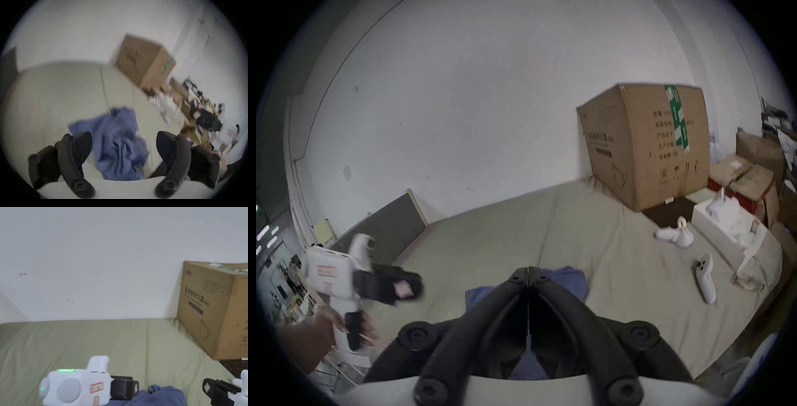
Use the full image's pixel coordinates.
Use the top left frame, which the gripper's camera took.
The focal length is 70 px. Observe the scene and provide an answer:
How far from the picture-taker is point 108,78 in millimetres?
690

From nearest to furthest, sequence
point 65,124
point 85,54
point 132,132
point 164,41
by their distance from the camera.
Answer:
point 65,124 → point 132,132 → point 85,54 → point 164,41

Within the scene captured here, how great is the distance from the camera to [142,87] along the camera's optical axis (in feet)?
2.681

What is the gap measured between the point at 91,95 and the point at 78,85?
140mm

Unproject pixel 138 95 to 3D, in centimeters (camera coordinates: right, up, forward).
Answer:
(13.1, 4.3, 67.9)

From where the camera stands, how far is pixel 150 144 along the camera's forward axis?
34.8 cm

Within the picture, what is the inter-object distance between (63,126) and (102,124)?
0.185 meters

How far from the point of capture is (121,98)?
0.542 metres

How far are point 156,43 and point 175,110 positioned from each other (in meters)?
0.692

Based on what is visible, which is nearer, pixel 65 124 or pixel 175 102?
pixel 65 124

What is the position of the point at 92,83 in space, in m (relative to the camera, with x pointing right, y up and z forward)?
(-0.247, 0.130, 0.536)

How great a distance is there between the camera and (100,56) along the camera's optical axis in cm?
86.4

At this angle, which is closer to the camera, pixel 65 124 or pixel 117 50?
pixel 65 124

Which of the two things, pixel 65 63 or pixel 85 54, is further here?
pixel 85 54

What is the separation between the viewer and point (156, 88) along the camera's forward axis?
100.7 centimetres

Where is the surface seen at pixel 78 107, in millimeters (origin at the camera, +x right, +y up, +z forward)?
(-246, -40, 345)

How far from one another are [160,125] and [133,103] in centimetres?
27.2

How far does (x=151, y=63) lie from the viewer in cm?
60.2

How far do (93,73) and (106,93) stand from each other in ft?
0.963

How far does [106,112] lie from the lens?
0.402m

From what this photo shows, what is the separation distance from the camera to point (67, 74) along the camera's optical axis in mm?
489

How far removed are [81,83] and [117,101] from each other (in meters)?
0.308

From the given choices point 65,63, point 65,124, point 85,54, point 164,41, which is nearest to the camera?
point 65,124
